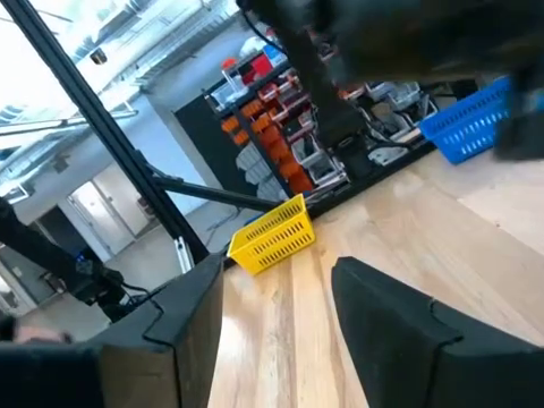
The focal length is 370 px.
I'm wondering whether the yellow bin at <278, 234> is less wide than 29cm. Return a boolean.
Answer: true
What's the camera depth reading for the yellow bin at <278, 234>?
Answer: 60.4cm
